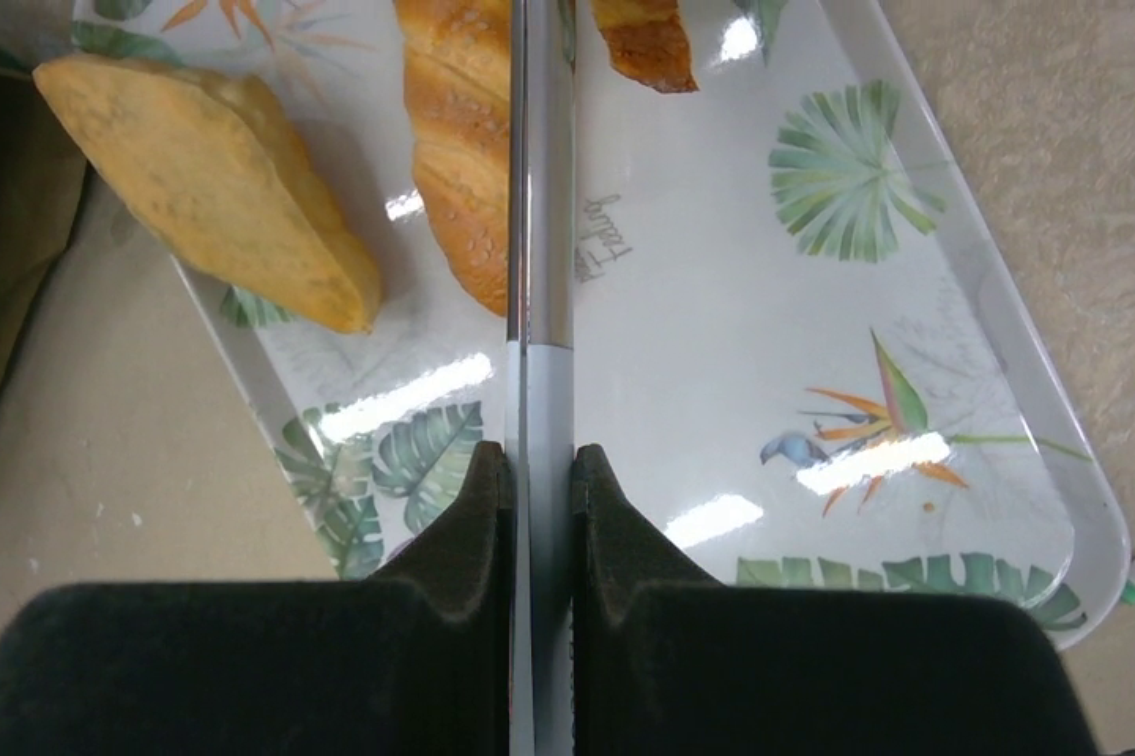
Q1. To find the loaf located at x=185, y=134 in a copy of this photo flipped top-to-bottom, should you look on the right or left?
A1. Left

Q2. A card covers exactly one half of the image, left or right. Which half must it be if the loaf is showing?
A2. Right

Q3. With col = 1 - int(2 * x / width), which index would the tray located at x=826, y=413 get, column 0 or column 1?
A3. Column 0

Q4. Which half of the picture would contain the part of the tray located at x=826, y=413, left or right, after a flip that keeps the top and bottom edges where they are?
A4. Left

